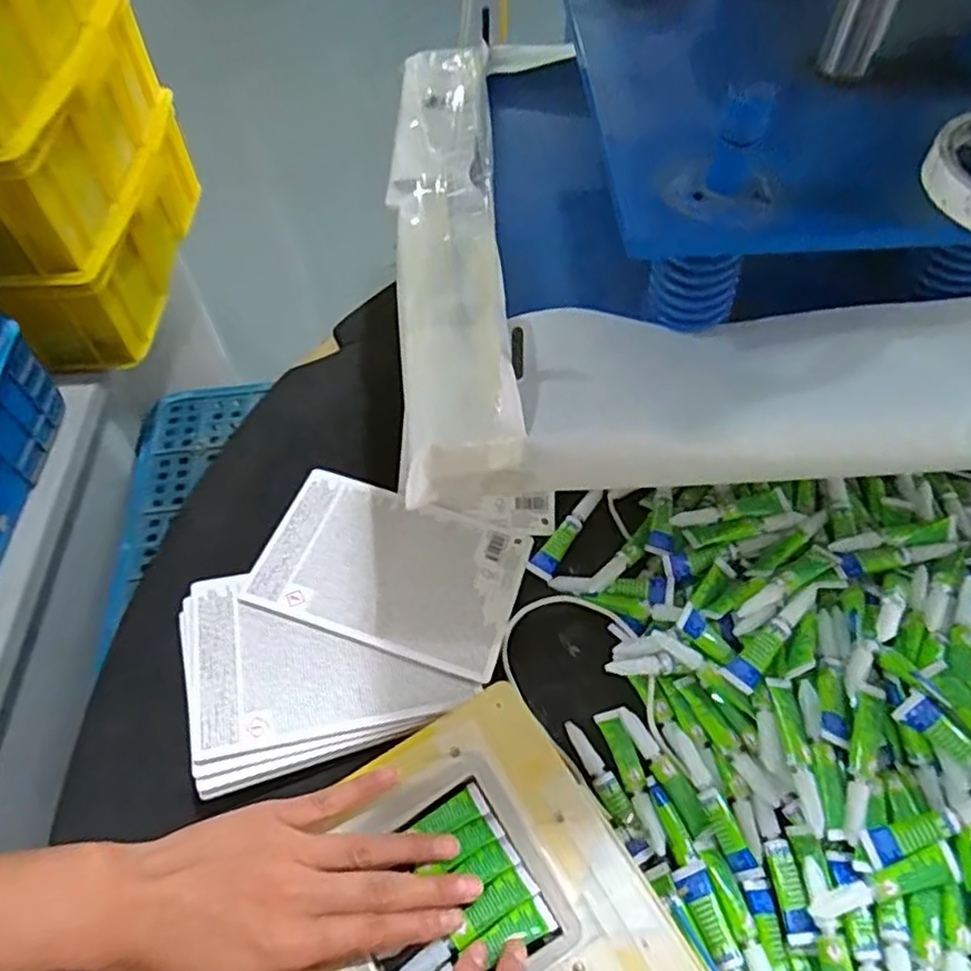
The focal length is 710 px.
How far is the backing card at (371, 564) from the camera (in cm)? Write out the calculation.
Opposite edges: (274, 533), (511, 614)
Physical size ~ 16.8 cm
Size in pixels = sqrt((511 - 274)**2 + (614 - 533)**2) = 250 px
Distance = focal length * physical size / size in pixels = 710 * 16.8 / 250 = 47.7 cm
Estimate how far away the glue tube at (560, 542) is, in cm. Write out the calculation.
Opposite edges: (592, 491), (538, 577)
Physical size ~ 7.2 cm
Size in pixels = sqrt((592 - 538)**2 + (577 - 491)**2) = 102 px
Distance = focal length * physical size / size in pixels = 710 * 7.2 / 102 = 50.1 cm
